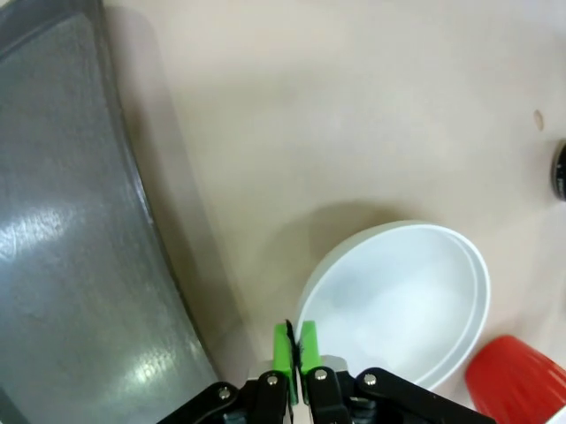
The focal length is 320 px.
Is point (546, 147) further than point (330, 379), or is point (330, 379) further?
point (546, 147)

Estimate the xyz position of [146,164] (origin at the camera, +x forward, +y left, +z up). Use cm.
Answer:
(15.7, 6.8, 2.8)

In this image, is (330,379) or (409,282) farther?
(409,282)

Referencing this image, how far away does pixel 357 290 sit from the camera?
0.157 m

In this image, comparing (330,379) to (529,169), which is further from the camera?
(529,169)

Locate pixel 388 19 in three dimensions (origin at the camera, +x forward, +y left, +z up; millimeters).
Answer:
(155, -66, 117)

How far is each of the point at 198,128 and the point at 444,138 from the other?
0.149 m

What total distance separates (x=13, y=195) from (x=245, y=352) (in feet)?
0.575

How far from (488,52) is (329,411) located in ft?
0.777

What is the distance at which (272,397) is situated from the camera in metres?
0.088

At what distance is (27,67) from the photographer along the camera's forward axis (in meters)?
0.121

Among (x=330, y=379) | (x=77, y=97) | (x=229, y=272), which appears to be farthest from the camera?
(x=229, y=272)

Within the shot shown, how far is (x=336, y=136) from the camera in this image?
17.0 centimetres

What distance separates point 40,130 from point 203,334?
6.08 inches

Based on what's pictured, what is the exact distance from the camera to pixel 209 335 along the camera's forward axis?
0.191 metres

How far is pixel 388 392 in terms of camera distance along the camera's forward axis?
0.267 feet

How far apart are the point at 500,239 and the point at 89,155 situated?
290mm

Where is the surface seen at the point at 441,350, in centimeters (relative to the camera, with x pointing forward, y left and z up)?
(16.4, -10.0, -7.9)

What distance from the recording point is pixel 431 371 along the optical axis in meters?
0.164

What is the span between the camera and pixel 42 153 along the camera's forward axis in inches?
5.37

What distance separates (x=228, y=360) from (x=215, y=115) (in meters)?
0.155

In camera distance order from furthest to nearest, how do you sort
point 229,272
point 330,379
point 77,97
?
point 229,272 → point 77,97 → point 330,379

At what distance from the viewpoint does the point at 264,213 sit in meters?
0.176
